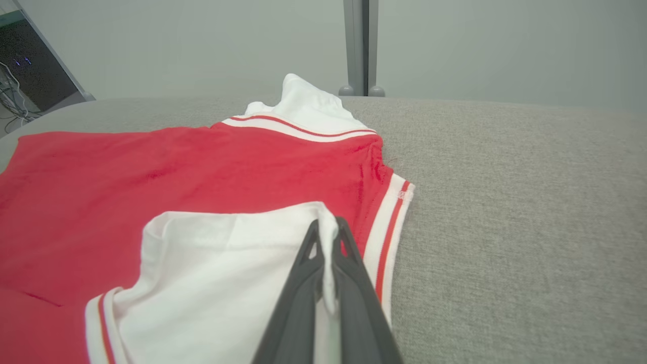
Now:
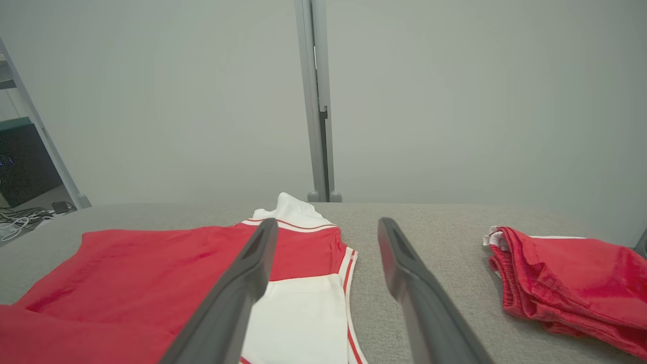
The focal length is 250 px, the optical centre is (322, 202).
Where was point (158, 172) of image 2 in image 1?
[157, 61]
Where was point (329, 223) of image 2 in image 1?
[364, 128]
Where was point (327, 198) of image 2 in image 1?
[365, 95]
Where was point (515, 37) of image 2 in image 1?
out of view
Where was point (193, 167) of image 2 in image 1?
[194, 53]
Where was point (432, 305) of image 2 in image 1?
on the gripper
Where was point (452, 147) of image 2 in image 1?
[572, 15]
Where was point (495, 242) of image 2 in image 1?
out of view
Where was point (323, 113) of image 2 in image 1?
out of view
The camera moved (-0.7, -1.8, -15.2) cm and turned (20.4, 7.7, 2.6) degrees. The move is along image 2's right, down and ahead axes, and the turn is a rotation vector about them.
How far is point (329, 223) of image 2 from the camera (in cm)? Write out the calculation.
Match in image 1: (364, 128)
Lens distortion: small
Corrected for the turn = (364, 128) rotated by (-20.4, -7.7, -2.6) degrees = (327, 219)
Parallax in y = 219 - 223 = -4 px, too small to triangulate
Estimated depth ≈ 38.3 cm
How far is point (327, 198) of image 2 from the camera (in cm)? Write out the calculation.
Match in image 1: (365, 95)
Lens distortion: small
Corrected for the turn = (365, 95) rotated by (-20.4, -7.7, -2.6) degrees = (326, 190)
Parallax in y = 190 - 198 = -8 px, too small to triangulate
Estimated depth ≈ 84.9 cm
